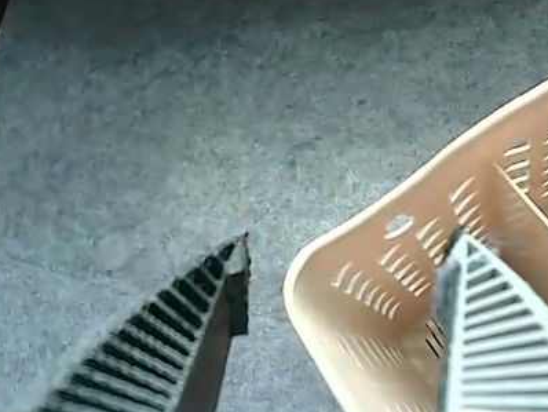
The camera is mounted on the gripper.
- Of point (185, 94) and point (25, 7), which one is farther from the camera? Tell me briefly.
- Point (25, 7) sits farther back.
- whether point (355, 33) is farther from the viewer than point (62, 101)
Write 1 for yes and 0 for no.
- 0
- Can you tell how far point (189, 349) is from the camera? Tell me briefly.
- I'd estimate 10.2cm.
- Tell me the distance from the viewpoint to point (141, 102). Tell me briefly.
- Somewhere near 42.0cm.
